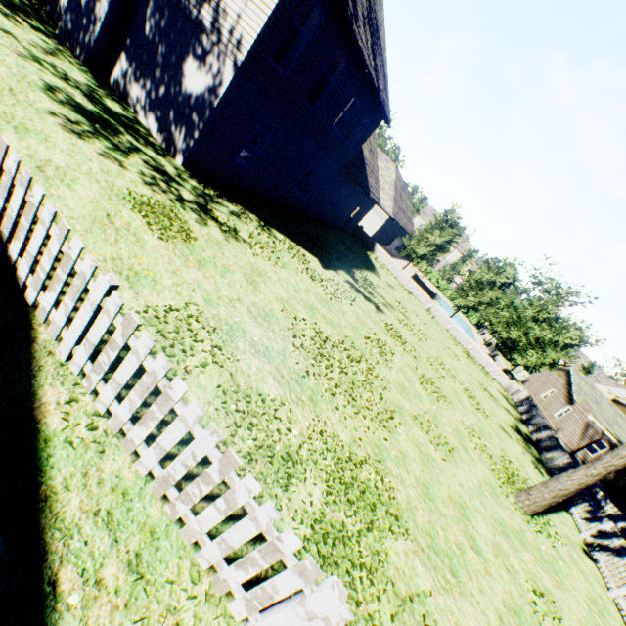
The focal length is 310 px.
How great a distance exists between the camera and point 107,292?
3209 mm

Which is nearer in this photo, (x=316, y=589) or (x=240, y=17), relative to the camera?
(x=316, y=589)

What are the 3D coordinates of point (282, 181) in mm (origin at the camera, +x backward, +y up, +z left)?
(-15414, 6479, 1517)

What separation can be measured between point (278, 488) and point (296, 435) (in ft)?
3.38

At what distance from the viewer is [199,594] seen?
3006 millimetres

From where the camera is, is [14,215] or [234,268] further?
[234,268]

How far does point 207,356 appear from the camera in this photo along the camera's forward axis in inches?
209

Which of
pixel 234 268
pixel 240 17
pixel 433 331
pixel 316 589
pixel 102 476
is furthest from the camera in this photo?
pixel 433 331

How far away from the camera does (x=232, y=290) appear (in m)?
7.36

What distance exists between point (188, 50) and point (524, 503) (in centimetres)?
1821

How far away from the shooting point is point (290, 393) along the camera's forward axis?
6.15m

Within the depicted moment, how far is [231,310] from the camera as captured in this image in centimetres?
674

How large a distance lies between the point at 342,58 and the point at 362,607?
613 inches

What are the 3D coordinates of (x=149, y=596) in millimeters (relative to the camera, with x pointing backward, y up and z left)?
(-2709, -2451, 1418)

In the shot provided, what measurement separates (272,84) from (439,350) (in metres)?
16.2

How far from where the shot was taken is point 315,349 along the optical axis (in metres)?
8.04

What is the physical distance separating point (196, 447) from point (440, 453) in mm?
8192

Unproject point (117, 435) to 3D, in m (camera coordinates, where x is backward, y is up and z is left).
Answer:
(-3.45, -1.35, 2.15)

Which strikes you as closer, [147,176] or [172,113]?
[147,176]

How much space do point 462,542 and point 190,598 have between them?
20.0 ft

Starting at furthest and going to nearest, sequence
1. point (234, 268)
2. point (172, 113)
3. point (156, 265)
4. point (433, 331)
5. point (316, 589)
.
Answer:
point (433, 331), point (172, 113), point (234, 268), point (156, 265), point (316, 589)

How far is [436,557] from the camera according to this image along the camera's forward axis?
18.9ft

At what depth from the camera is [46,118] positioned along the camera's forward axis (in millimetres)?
6984
